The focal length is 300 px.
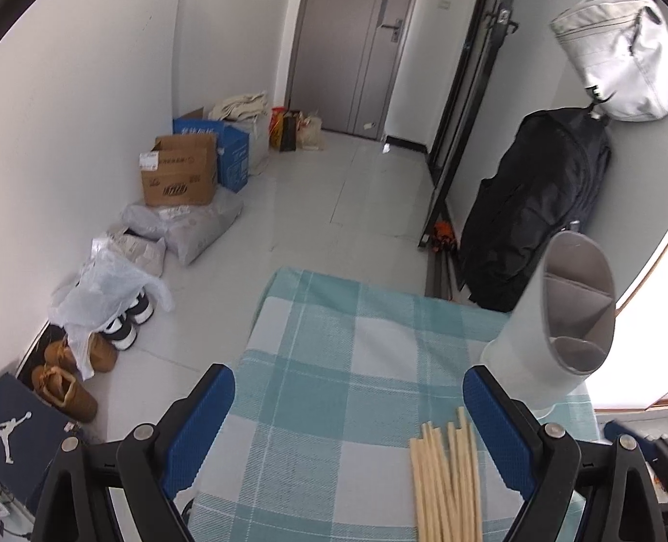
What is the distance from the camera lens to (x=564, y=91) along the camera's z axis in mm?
491

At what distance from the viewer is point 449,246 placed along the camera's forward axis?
3.748 feet

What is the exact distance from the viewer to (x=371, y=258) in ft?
3.617

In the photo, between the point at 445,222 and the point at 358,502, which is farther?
the point at 445,222

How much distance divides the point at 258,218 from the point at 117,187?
58.8 centimetres

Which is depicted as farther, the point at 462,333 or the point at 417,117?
the point at 417,117

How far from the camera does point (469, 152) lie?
1.203m

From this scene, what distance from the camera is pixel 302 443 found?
0.709 feet

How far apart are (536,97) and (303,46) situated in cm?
197.2

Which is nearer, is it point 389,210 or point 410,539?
point 410,539

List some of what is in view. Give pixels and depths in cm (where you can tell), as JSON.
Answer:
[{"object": "teal checked cloth", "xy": [329, 395], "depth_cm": 25.6}, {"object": "white bag", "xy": [625, 70]}, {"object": "black backpack", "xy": [537, 211], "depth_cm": 41.9}, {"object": "grey door", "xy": [348, 46], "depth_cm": 184.2}]

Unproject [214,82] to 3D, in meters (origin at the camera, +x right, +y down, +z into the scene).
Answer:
(-0.622, -0.985, 1.232)

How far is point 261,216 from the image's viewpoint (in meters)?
1.204

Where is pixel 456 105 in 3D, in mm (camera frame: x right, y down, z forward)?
(822, -1156, 1703)

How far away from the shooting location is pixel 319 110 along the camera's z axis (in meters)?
2.250

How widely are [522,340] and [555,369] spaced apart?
0.137 ft

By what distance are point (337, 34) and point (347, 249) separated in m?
1.887

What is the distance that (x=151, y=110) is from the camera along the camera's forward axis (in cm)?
83.8
